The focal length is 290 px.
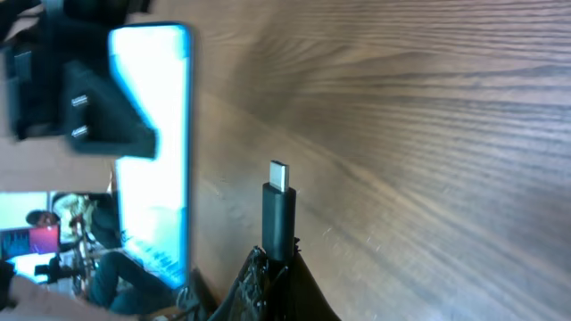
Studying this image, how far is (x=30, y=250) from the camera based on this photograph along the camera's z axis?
219.6cm

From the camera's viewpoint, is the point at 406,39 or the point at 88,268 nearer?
the point at 406,39

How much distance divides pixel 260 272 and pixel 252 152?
39.6cm

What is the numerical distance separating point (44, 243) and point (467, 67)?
2928 millimetres

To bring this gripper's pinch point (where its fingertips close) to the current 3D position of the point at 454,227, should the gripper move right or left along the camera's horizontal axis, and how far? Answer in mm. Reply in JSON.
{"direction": "right", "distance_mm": 140}

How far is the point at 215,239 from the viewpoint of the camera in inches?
21.99

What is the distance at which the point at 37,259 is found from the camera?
7.237 feet

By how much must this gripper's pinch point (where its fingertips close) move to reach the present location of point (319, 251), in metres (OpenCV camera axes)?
(0.044, 0.076, 0.253)

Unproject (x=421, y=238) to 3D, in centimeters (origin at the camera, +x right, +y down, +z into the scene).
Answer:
(12.2, 7.0, 25.4)

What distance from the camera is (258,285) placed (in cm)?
6.7

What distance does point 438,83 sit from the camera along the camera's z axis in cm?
24.6

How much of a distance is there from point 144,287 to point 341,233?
199.0 cm

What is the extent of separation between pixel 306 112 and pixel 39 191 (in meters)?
0.76

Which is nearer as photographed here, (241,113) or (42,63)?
(42,63)

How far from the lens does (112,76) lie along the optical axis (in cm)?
18.0

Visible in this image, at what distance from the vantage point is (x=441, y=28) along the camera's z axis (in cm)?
24.5

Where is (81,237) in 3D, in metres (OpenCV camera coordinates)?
(-1.596, 0.622, 2.272)

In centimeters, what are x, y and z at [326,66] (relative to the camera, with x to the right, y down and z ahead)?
(5.2, -11.1, 34.5)

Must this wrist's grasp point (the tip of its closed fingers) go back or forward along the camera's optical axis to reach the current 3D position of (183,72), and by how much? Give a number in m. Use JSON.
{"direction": "forward", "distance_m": 0.048}

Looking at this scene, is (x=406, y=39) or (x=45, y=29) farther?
(x=406, y=39)

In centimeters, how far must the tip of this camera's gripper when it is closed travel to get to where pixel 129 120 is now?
12.5

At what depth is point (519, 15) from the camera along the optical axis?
8.06 inches

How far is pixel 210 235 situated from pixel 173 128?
46.2 centimetres

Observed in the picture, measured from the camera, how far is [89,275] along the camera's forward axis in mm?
1983

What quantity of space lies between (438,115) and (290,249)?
218 millimetres

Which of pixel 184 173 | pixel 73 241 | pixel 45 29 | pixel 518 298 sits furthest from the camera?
pixel 73 241

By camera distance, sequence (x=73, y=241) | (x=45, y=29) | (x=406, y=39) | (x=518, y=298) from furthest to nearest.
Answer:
(x=73, y=241) > (x=406, y=39) > (x=518, y=298) > (x=45, y=29)
